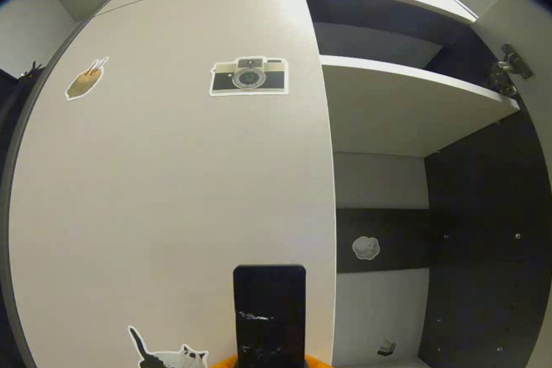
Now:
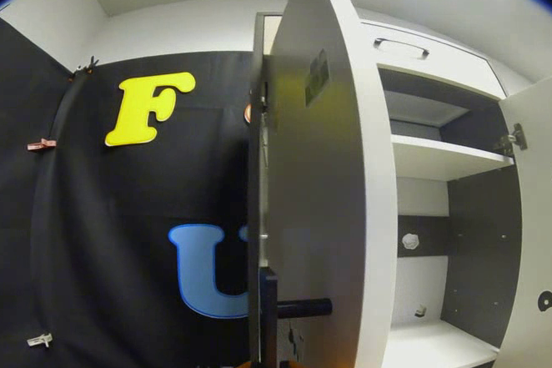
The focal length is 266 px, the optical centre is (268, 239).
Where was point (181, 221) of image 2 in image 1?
hidden
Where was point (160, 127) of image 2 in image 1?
hidden
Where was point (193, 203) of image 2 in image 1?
hidden
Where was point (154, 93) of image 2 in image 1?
hidden
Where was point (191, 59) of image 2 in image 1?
hidden
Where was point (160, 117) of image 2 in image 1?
hidden
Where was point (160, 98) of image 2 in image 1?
hidden
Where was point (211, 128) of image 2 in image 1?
hidden
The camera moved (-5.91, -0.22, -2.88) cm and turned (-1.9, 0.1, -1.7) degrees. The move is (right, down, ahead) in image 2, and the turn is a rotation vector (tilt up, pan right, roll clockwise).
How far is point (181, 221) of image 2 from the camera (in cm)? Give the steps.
Same point in image 1: hidden, so can't triangulate
Estimated depth ≈ 49.4 cm
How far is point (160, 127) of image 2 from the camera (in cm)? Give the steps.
Same point in image 1: hidden, so can't triangulate
Estimated depth ≈ 47.8 cm
